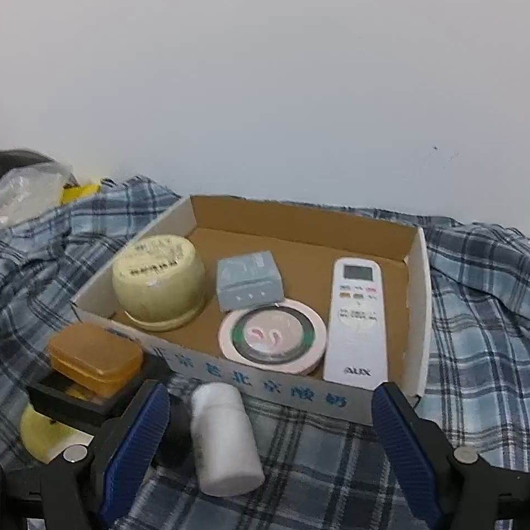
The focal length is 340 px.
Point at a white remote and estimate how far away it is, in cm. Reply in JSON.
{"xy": [354, 326], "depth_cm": 22.8}
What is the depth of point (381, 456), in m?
0.171
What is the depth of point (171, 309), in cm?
23.8
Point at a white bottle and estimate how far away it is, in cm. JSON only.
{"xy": [224, 444], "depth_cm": 15.3}
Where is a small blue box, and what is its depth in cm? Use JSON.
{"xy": [249, 279], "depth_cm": 24.1}
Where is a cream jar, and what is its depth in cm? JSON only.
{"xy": [158, 281], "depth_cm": 22.4}
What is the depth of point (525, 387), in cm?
19.2
